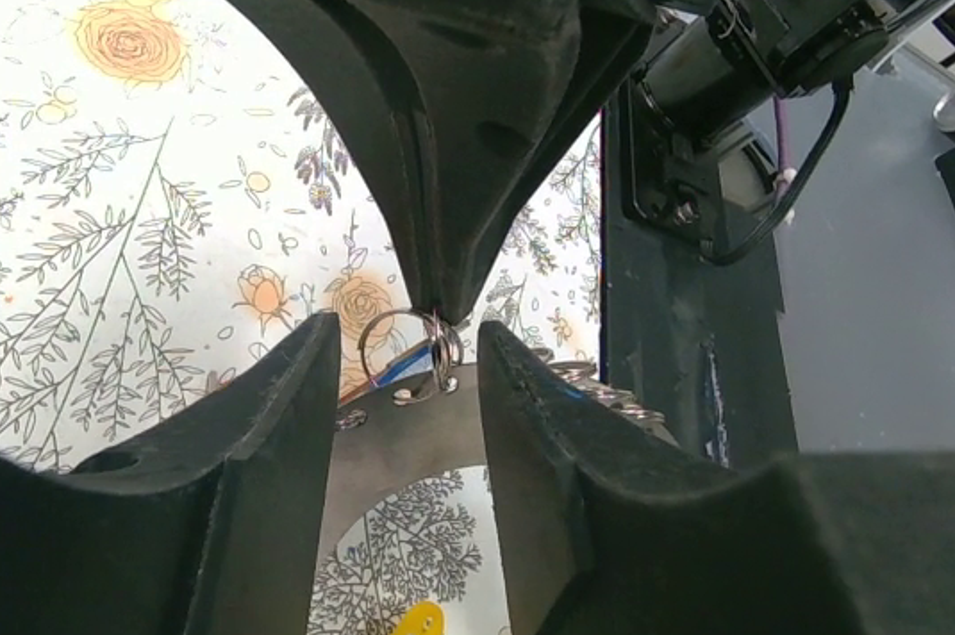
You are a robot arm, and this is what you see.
Are my fingertips within 18 cm of the yellow key?
Yes.
